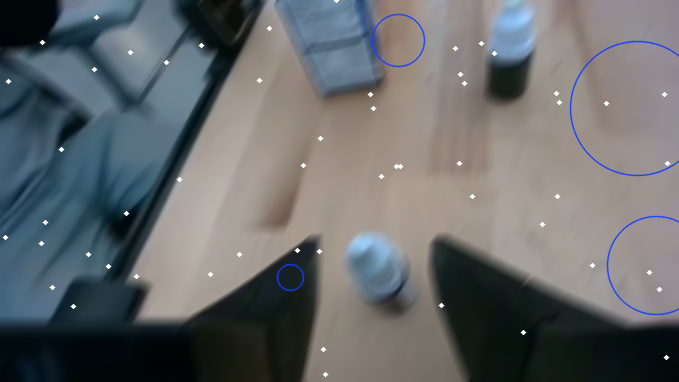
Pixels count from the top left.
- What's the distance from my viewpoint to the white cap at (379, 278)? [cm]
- Roughly 11 cm.
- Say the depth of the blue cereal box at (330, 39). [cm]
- Roughly 18 cm.
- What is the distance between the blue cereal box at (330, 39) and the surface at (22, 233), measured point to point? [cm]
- Roughly 62 cm.
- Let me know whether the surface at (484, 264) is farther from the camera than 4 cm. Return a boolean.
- True
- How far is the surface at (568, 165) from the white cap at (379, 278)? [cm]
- Roughly 10 cm.
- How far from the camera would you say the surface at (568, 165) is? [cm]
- Roughly 15 cm.
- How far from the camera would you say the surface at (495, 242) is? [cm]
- Roughly 14 cm.
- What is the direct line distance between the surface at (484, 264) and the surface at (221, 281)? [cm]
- Roughly 13 cm.
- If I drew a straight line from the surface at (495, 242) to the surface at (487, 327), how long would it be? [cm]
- Roughly 7 cm.
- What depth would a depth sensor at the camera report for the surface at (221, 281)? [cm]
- Roughly 17 cm.
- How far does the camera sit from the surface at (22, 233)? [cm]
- Roughly 53 cm.
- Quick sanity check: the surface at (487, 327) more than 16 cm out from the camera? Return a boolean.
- False
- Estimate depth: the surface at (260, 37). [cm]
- Roughly 28 cm.
